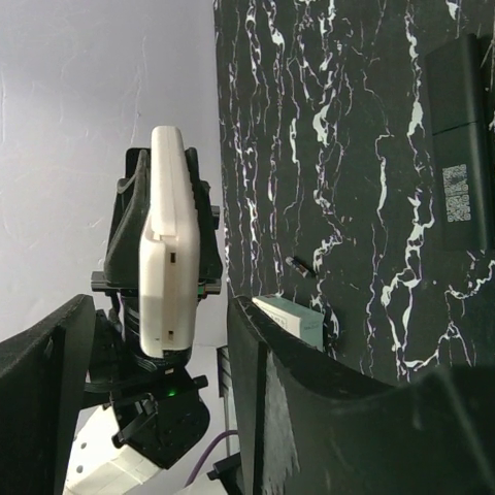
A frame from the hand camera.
[request] Estimate the distance between the camera and the white box at (300, 320). No need to be exact. Spell it out.
[reply] fifty-one centimetres
[request] Give me the side offset to the white box at (300, 320), measured from the fingertips. No need to be exact. Spell it out.
[reply] fifteen centimetres to the right
